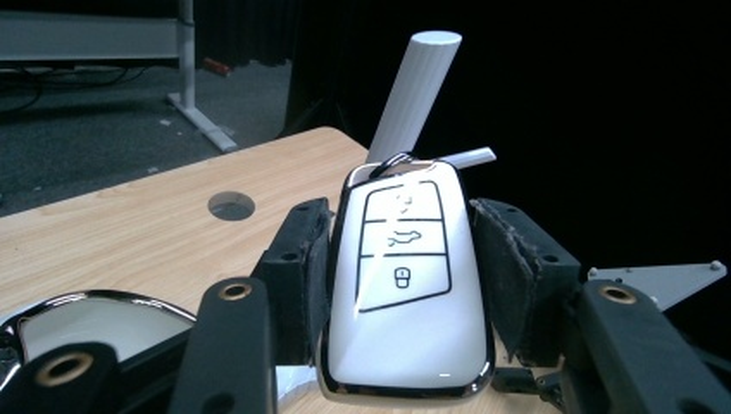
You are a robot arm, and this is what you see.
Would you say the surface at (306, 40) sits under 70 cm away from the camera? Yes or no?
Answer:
no
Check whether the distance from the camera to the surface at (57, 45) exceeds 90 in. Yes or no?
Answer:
no
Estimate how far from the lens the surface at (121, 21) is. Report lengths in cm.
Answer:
132.6 cm
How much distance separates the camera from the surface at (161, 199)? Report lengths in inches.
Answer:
15.3 in
